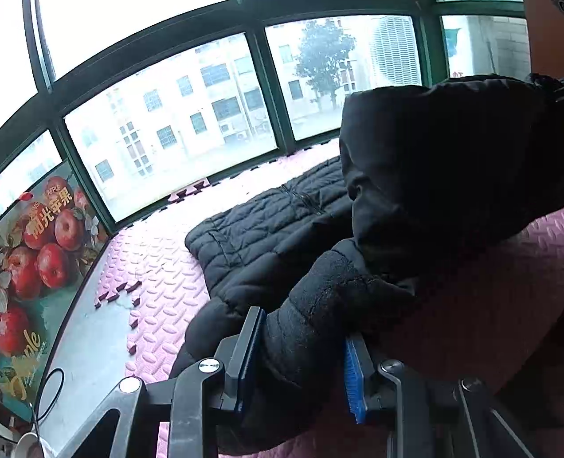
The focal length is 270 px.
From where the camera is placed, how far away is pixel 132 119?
0.708m

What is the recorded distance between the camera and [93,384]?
1.218 ft

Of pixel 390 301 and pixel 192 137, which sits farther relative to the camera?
pixel 192 137

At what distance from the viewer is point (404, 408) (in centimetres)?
5.6

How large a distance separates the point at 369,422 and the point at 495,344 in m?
0.281

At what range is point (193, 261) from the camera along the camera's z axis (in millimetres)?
530

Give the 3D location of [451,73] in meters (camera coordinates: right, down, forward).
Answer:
(0.812, -0.784, 1.012)

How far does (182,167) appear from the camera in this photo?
33.37 inches

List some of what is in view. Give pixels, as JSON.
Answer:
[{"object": "pink foam mat", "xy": [160, 271]}, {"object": "black quilted puffer jacket", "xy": [280, 236]}]

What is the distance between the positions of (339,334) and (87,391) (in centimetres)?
53.4

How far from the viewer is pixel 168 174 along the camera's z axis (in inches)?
33.08

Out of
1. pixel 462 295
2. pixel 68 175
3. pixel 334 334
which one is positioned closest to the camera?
pixel 334 334

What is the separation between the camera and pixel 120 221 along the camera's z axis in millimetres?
867

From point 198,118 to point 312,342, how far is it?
826 mm

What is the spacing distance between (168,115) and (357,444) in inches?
34.71

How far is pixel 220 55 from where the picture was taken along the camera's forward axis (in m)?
0.687

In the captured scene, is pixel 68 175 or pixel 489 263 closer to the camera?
pixel 489 263

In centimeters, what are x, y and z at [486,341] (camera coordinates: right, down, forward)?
(23.3, 12.8, 23.4)
